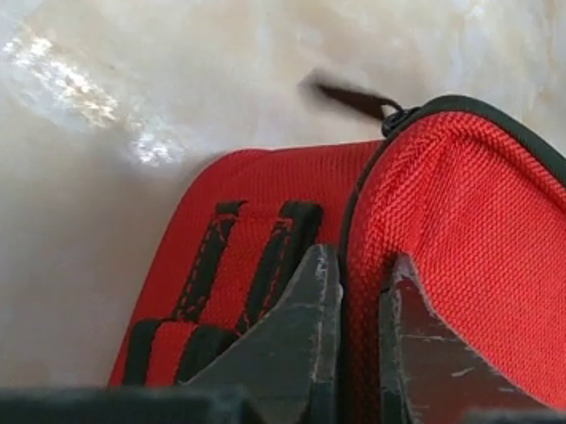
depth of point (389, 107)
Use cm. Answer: 27.9 centimetres
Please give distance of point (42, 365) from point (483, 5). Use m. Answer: 0.251 metres
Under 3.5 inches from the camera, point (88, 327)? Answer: no
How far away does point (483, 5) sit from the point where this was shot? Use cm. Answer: 32.3 centimetres
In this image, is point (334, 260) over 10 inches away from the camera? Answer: no
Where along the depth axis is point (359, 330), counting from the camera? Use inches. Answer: 4.9 inches
